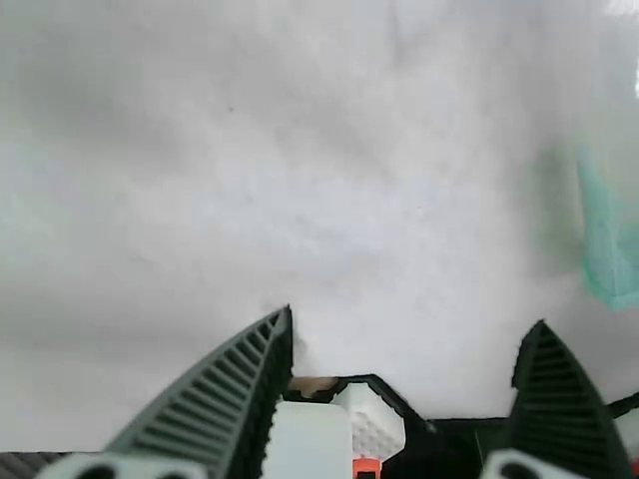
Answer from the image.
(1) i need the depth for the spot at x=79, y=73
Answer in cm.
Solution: Around 13.6 cm
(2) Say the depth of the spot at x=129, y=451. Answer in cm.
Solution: Around 8.0 cm
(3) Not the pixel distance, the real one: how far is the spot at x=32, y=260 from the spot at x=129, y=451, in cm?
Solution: Around 13.9 cm
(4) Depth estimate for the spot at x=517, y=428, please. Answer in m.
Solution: Around 0.087 m
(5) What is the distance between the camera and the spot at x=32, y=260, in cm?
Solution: Around 18.7 cm
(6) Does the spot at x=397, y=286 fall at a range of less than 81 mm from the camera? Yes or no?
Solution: No
